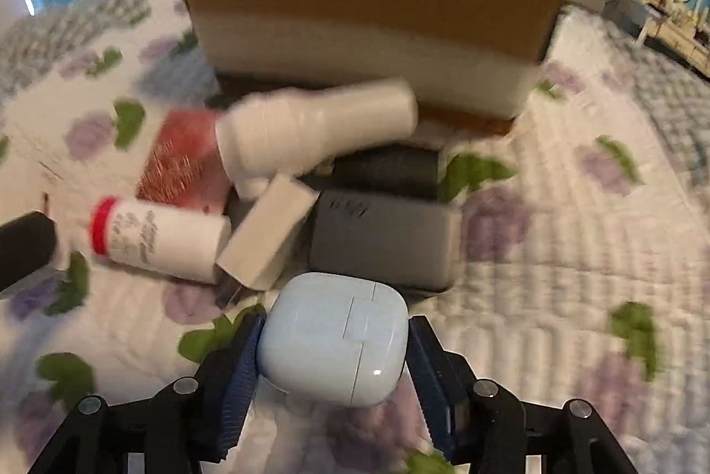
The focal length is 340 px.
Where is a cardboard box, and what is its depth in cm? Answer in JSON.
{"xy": [368, 1], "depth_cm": 13.8}
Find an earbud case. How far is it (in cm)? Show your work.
Location: (333, 340)
Edges: (264, 323), (405, 354)
Apparent span = sqrt((405 - 264)^2 + (354 - 323)^2) = 144 px
True span: about 4.3 cm
Distance = focal length * true span / apparent span = 340 * 4.3 / 144 = 10.2 cm
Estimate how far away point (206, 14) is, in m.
0.168
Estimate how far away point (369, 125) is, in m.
0.162
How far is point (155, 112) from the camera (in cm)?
21.6
